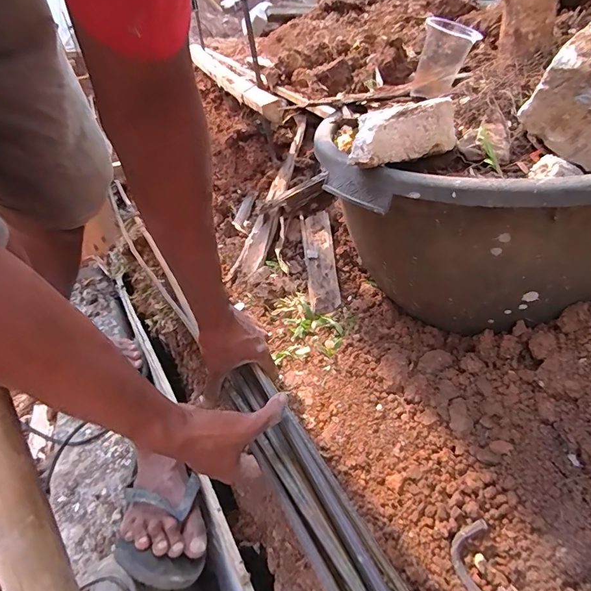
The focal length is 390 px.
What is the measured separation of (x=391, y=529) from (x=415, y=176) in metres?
0.369

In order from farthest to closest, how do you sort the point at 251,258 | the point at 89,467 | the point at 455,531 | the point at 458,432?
the point at 251,258
the point at 89,467
the point at 458,432
the point at 455,531

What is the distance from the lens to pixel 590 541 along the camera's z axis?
0.352 m

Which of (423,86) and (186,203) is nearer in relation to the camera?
(186,203)

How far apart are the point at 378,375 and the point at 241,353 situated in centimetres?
18.8

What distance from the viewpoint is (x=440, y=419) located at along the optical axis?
18.80 inches

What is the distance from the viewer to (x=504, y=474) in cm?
41.5

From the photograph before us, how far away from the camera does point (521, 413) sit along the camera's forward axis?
1.420ft

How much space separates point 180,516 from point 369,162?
1.669 ft

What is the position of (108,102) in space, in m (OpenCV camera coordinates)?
(-0.154, -0.161, 0.324)

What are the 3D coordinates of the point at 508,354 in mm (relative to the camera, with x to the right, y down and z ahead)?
(252, 69, 459)

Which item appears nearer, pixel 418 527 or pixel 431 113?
pixel 431 113

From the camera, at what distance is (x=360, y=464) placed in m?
0.493

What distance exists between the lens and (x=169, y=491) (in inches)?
23.15

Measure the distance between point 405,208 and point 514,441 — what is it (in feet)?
0.909

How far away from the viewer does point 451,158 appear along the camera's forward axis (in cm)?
43.0

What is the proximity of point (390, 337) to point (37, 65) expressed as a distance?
20.94 inches

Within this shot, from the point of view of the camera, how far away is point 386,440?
0.502 m

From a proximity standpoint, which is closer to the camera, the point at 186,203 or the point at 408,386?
the point at 186,203

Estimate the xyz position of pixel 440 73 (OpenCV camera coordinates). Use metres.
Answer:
(0.255, -0.389, 0.644)

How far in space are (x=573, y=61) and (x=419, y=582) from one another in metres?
0.501

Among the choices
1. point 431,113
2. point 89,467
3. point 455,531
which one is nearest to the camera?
point 431,113

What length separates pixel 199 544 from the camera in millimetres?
553
